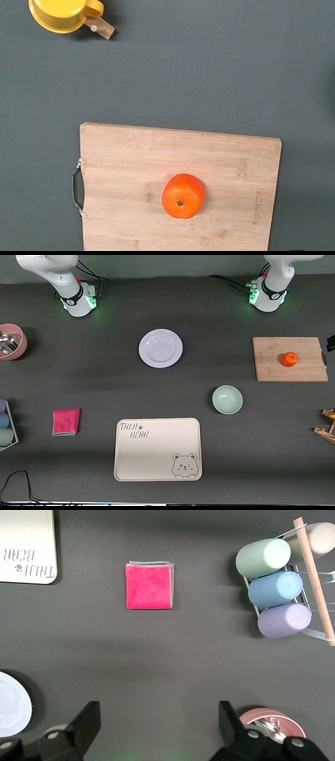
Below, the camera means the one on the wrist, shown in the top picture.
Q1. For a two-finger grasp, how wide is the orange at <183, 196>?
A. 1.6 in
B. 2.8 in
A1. B. 2.8 in

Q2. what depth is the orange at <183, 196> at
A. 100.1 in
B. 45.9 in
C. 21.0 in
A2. C. 21.0 in

